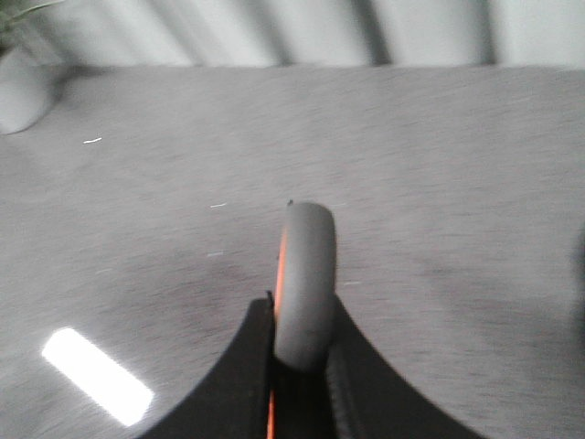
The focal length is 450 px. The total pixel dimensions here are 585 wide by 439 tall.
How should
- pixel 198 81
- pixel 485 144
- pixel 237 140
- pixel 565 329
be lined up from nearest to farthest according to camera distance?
1. pixel 565 329
2. pixel 485 144
3. pixel 237 140
4. pixel 198 81

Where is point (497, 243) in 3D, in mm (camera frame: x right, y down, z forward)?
(170, 28, 379)

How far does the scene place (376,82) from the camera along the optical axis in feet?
1.847

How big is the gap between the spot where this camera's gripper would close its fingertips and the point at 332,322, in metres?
0.031

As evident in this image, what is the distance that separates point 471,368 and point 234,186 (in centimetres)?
34.6

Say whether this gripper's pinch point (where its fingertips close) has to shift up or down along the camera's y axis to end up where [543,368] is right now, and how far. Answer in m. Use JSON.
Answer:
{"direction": "down", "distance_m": 0.079}

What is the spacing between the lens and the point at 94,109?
0.879 meters

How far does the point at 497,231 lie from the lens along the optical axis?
0.386 m

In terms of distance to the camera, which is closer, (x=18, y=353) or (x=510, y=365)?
(x=510, y=365)

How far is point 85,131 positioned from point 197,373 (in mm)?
589

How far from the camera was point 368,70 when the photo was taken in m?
0.582

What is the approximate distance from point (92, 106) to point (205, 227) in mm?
499

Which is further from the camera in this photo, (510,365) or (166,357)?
(166,357)

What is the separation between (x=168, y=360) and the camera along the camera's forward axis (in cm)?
46.0

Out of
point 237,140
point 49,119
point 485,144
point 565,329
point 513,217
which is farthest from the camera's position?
point 49,119

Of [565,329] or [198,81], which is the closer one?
[565,329]

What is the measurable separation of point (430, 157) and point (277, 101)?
0.845ft

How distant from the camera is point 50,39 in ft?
3.299

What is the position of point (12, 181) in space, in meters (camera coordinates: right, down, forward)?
(-0.539, -0.054, 0.858)

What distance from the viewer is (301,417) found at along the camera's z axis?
88mm

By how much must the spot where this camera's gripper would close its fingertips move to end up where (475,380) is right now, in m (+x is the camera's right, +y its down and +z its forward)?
(0.131, 0.092, 0.213)

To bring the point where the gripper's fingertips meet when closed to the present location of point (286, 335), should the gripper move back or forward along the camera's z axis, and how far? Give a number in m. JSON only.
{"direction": "back", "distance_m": 0.031}

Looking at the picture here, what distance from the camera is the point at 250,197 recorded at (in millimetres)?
546

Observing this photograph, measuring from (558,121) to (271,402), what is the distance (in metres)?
0.431

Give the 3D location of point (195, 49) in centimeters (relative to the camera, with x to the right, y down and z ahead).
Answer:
(-17.0, -27.0, 75.8)

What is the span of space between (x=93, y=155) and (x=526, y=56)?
669mm

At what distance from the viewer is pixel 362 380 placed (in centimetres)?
7.5
